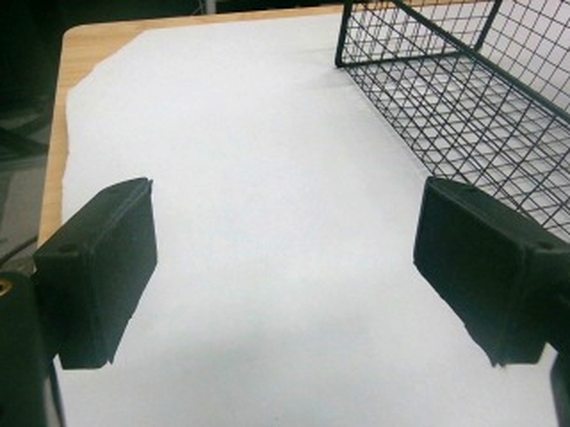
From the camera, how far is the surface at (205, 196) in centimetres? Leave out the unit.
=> 22.3
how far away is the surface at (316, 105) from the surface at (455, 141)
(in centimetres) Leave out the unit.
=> 10.2
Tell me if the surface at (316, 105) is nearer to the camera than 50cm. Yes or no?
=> yes
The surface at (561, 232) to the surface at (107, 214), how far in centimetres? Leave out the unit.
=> 24.0
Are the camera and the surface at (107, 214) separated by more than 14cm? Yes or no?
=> no
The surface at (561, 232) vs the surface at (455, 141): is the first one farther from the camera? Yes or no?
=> no
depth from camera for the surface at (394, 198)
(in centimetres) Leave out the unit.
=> 23.4
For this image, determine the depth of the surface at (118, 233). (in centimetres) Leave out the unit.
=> 8.0
